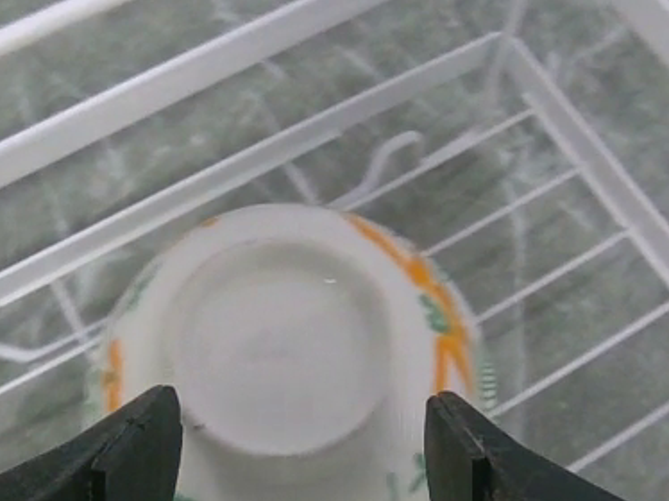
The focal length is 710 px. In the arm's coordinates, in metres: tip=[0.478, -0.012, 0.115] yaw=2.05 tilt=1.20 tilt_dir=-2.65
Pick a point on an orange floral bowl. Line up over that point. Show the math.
Orange floral bowl: at (301, 330)
Where the gripper would land: (316, 410)
Offset right in the picture ≈ -0.004 m
Offset up in the picture ≈ 0.019 m
Picture right, in the arm's axes = (cos(yaw), sin(yaw)) = (cos(2.05), sin(2.05)) = (-0.461, 0.887)
Picture up, in the arm's axes = (-sin(yaw), cos(yaw)) = (-0.887, -0.461)
Move = offset right × picture right + offset up × picture up = -0.004 × (-0.461, 0.887) + 0.019 × (-0.887, -0.461) = (-0.015, -0.012) m
New position = tip + move = (0.478, -0.012) + (-0.015, -0.012) = (0.463, -0.024) m
Distance to move = √((-0.015)² + (-0.012)²) = 0.019 m
Lined up to begin with (within 0.02 m)? 0.019 < 0.02, so yes
